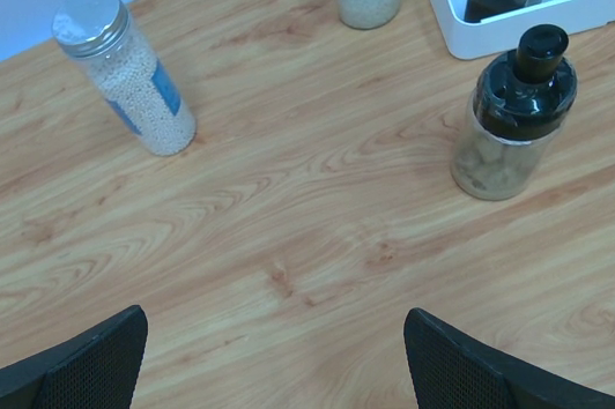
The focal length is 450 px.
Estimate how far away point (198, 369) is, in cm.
37.4
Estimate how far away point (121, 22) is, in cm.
33.5
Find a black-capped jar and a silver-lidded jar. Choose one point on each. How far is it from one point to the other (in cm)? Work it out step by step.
Black-capped jar: pixel (508, 116), depth: about 28.0 cm
Silver-lidded jar: pixel (126, 72), depth: about 35.9 cm
Difference across the image: about 27.2 cm
Depth difference = 35.9 - 28.0 = 7.9 cm
Total distance = sqrt(difference across the image^2 + depth difference^2) = sqrt(27.2^2 + 7.9^2) = 28.3 cm
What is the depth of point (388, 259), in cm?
37.2
